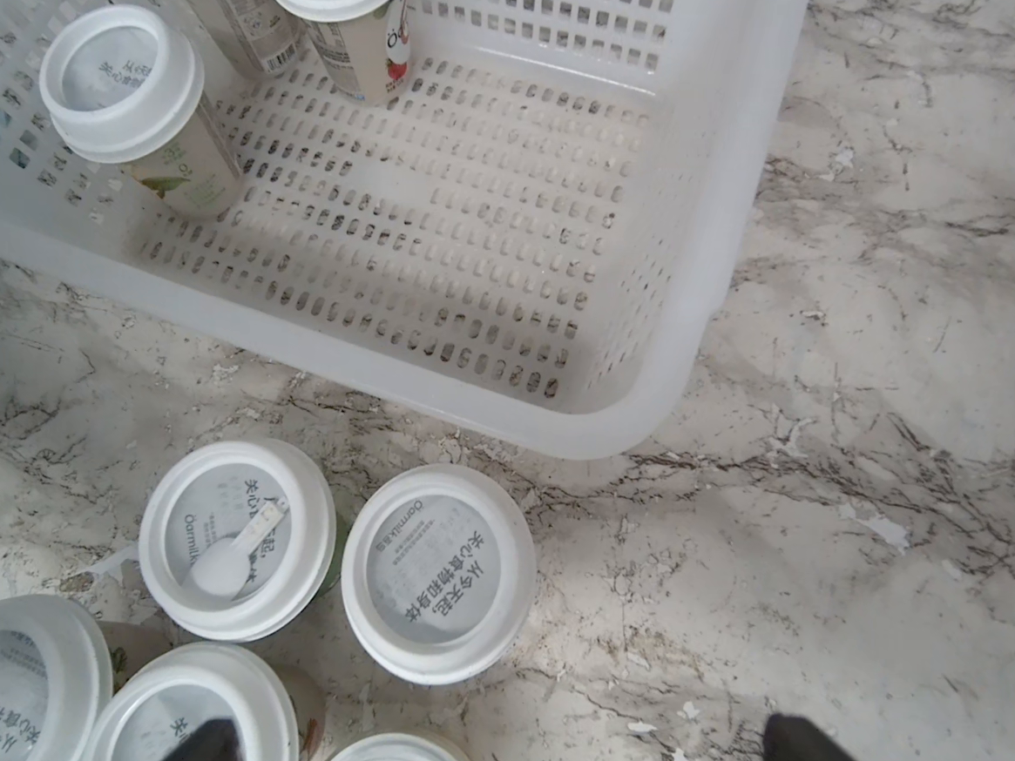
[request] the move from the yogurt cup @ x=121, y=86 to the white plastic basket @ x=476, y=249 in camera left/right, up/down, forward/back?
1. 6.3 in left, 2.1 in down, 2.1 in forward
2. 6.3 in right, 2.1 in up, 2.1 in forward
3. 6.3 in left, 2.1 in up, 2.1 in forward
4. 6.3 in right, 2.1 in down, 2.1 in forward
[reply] 4. 6.3 in right, 2.1 in down, 2.1 in forward
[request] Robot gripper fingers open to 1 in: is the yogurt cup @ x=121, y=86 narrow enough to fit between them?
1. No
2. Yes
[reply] 1. No
